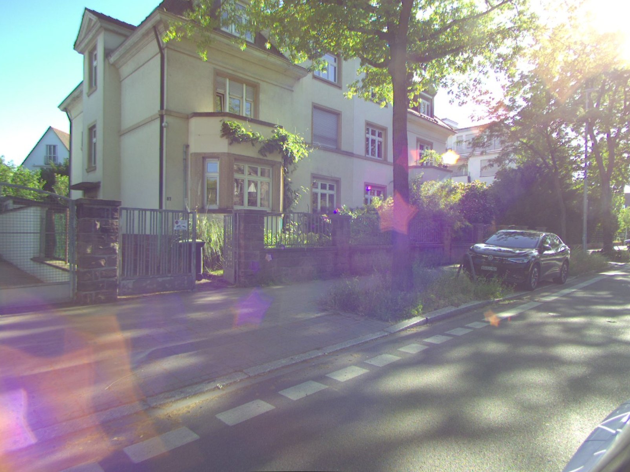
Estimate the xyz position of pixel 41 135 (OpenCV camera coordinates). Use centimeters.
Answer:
(-3695, -1308, 5092)

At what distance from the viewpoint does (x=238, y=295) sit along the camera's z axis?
7931 mm

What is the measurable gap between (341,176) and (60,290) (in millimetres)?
14414

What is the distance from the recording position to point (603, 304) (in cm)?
878

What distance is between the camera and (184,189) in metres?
13.3

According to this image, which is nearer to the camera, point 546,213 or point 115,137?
point 115,137

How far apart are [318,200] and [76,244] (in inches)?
494

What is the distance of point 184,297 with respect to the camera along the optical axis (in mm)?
7540

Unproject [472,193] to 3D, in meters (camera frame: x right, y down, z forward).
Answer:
(9.54, -2.50, 24.26)

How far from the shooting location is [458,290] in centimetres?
914

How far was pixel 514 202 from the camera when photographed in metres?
27.0

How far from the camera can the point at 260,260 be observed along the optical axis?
9.47 m

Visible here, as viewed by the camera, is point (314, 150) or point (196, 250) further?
point (314, 150)

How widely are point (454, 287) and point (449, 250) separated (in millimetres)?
8112

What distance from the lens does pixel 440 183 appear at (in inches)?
939

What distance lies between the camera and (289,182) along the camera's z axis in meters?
16.8

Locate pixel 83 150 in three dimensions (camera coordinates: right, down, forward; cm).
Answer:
(-1059, -376, 1730)

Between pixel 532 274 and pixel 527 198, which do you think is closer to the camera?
pixel 532 274

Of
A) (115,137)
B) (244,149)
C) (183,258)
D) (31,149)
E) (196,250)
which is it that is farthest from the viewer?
(31,149)

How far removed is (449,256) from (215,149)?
33.6ft

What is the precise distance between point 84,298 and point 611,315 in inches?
379

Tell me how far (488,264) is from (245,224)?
22.5ft

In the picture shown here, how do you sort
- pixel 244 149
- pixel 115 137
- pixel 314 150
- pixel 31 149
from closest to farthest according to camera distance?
pixel 244 149
pixel 115 137
pixel 314 150
pixel 31 149
